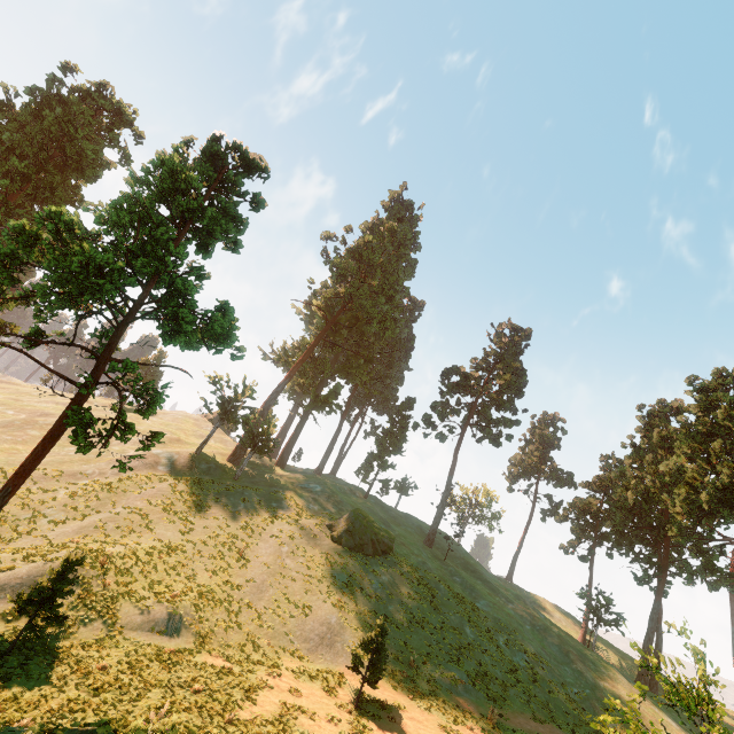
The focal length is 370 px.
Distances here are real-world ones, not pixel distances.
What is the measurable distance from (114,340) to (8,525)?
1834 centimetres

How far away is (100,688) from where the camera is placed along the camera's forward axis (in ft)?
41.9

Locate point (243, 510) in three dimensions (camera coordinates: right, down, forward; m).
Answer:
(-10.66, 12.45, 31.73)

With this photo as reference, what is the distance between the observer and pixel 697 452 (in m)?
31.6

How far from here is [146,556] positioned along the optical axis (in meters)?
22.0

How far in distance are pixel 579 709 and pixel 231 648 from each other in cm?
2520

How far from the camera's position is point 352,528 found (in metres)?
32.6

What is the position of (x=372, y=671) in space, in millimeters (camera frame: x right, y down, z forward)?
(238, 14014, 16891)

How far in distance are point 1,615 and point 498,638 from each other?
3162 cm

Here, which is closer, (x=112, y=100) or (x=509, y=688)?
(x=509, y=688)

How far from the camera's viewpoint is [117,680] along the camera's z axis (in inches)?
532

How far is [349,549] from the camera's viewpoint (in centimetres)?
3175

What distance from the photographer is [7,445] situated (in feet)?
107

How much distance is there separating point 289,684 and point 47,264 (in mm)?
20584

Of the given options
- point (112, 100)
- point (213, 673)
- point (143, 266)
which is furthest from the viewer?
point (112, 100)

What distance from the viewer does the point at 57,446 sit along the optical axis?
1393 inches

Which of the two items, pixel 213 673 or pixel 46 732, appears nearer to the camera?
pixel 46 732

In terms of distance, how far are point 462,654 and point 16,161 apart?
46.9 metres

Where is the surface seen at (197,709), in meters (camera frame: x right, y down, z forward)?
(-6.00, 12.14, 13.02)

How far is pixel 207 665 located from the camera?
646 inches

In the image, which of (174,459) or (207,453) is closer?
(174,459)

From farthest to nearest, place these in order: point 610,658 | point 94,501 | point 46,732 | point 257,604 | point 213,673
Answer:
point 610,658
point 94,501
point 257,604
point 213,673
point 46,732

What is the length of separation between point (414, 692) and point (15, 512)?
27.5 m
